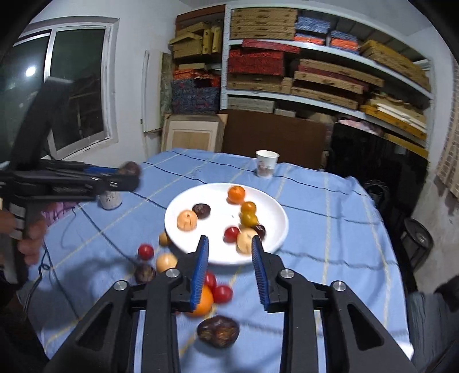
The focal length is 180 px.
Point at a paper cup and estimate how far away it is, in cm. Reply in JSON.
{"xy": [266, 158], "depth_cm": 54.7}
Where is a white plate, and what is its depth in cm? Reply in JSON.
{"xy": [223, 215], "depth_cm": 40.4}
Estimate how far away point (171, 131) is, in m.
1.550
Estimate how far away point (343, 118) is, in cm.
109.4
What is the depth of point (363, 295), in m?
0.211
